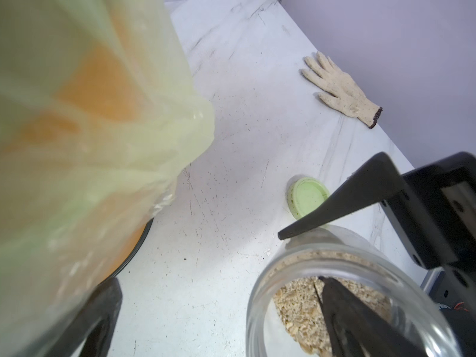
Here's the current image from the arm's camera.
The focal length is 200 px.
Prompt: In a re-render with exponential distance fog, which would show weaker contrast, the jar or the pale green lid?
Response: the pale green lid

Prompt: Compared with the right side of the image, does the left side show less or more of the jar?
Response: less

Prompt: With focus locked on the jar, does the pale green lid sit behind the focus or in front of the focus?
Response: behind the focus

